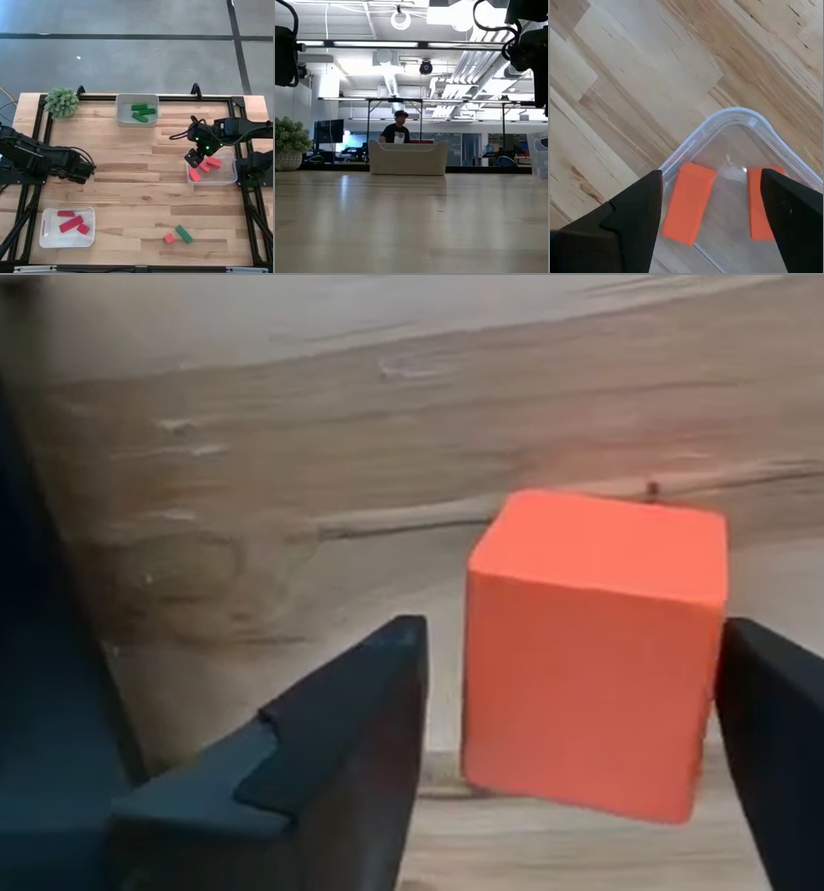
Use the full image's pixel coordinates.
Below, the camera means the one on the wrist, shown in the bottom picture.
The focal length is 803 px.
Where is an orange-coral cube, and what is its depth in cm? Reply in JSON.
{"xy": [596, 648], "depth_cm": 9.5}
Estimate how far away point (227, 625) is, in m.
0.146
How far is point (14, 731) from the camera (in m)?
0.128
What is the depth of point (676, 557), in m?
0.100
